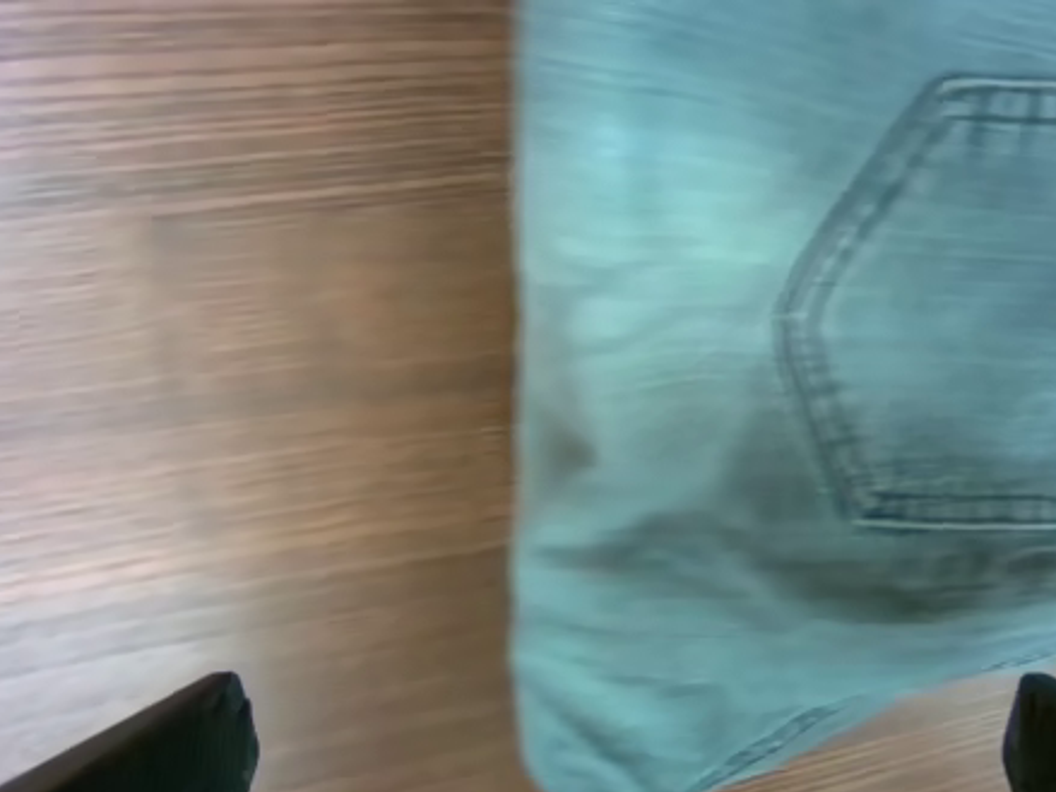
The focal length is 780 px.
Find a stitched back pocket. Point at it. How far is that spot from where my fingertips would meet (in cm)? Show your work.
Where the fingertips would meet: pixel (629, 711), depth: about 9.5 cm
Stitched back pocket: pixel (997, 268), depth: about 24.0 cm
Ahead = object depth - fingertip depth = 24.0 - 9.5 = 14.5 cm
Right of the fingertips: about 11.2 cm
Down from the fingertips: about -8.5 cm
Total distance = sqrt(ahead^2 + right^2 + down^2) = sqrt(14.5^2 + 11.2^2 + (-8.5)^2) = 20.2 cm
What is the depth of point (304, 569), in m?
0.221
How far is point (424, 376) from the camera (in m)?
0.210
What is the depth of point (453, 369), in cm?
21.2
